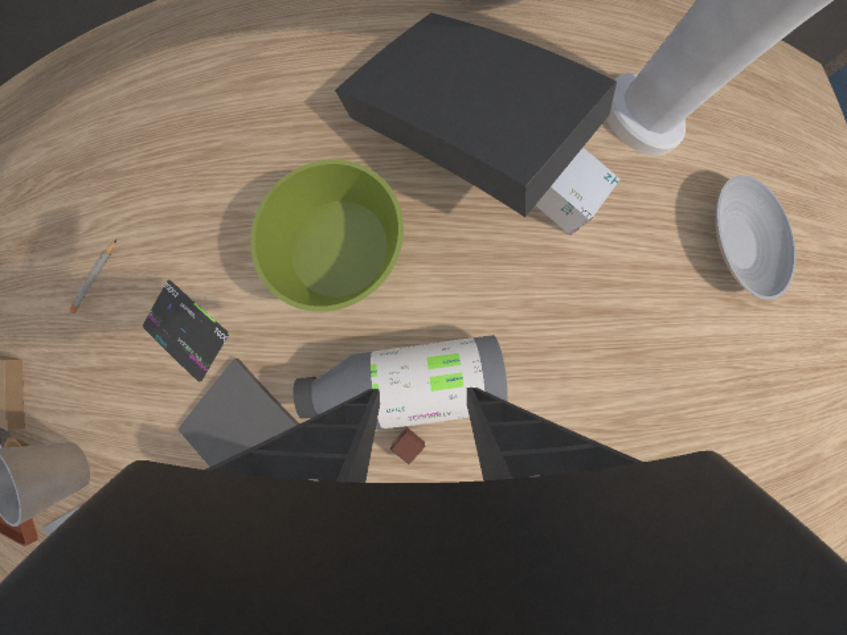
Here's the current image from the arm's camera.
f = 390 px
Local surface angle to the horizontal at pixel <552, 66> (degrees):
17
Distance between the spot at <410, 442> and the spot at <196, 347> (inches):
7.9
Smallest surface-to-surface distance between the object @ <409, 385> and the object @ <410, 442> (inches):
0.3
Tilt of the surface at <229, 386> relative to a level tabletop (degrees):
0
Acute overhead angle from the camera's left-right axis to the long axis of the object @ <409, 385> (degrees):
8
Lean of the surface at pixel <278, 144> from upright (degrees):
90
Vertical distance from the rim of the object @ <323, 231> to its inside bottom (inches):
1.8
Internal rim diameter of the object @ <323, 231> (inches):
4.0
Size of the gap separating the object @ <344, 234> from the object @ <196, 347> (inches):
2.9
